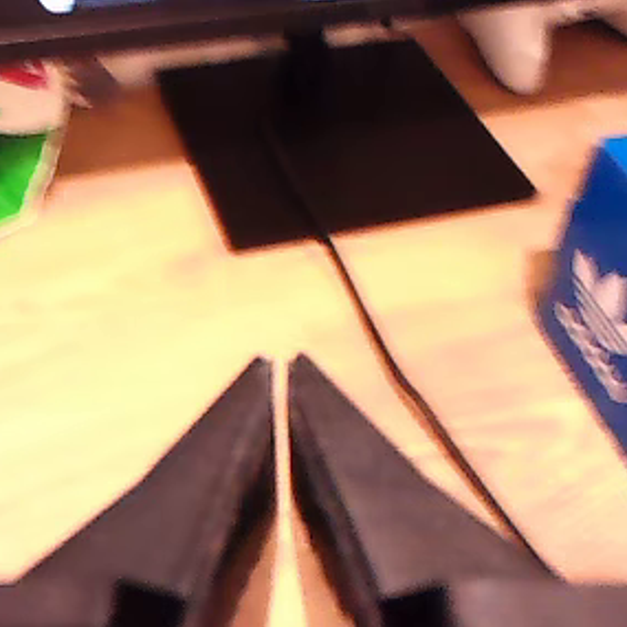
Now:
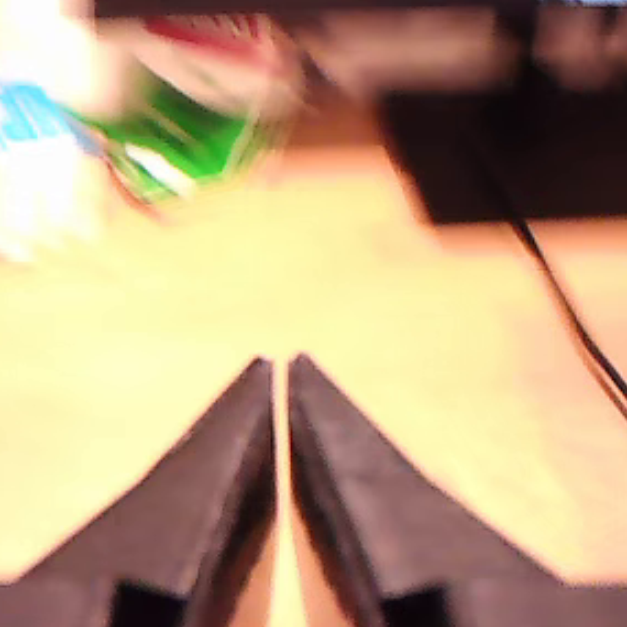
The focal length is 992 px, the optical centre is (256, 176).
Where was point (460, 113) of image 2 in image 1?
[261, 113]
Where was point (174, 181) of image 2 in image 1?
out of view
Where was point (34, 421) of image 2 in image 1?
out of view
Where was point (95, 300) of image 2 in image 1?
out of view
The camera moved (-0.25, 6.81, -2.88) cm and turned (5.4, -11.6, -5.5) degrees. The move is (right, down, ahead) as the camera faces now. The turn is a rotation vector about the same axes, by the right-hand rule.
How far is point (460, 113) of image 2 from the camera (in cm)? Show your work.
Same point in image 1: (261, 113)
Lens distortion: small
Without the rotation = (261, 113) rotated by (-5.4, 11.6, 5.5) degrees = (466, 217)
Disparity in y = 217 - 113 = 104 px
Pixels from centre = 217 - 176 = 41 px
Depth = (focal length × move down - pixels from centre × move ahead) / disparity = (992 × 6.81 - 41 × (-2.88)) / 104 = (6755.52 - (-118.08)) / 104 = 6873.6 / 104 = 66.1 cm
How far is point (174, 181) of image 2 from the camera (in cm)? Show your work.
Same point in image 1: out of view, so can't triangulate
Depth ≈ 57.3 cm
